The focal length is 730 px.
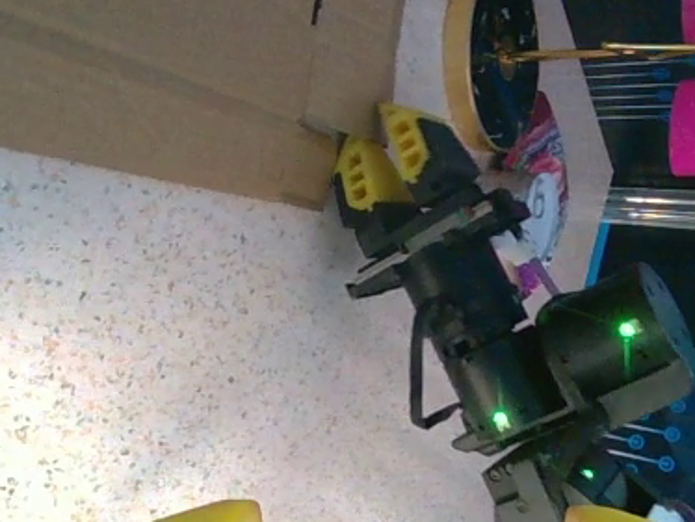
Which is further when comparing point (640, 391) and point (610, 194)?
point (610, 194)

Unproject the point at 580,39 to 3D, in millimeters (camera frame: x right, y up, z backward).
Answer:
(257, 244, -783)

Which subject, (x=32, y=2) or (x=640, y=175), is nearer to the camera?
(x=32, y=2)

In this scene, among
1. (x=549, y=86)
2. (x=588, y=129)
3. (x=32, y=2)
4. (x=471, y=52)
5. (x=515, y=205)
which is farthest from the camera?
(x=588, y=129)

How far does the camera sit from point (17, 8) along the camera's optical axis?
276mm

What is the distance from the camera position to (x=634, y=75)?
803 millimetres

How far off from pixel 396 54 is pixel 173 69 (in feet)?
0.653

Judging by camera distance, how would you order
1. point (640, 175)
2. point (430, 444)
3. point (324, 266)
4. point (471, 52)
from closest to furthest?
point (324, 266) → point (471, 52) → point (430, 444) → point (640, 175)

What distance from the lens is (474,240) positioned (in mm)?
393

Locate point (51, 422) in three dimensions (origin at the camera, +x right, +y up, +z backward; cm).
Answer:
(-12.0, -6.6, -30.2)

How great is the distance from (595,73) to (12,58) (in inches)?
27.54

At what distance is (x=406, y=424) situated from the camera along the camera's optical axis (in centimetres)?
55.3

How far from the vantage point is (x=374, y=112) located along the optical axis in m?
0.437

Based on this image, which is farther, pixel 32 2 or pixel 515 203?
pixel 515 203

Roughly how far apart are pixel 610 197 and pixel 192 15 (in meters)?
0.793

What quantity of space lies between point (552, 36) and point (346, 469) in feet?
1.608

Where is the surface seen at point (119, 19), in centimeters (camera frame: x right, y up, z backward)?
(-9.5, 10.1, -31.2)

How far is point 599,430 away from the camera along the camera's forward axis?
348 millimetres

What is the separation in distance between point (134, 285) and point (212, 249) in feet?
0.163

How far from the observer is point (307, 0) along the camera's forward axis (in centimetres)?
38.8

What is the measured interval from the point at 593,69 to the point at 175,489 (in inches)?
26.54

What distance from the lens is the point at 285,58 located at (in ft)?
1.255

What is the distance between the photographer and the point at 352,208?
1.371 ft
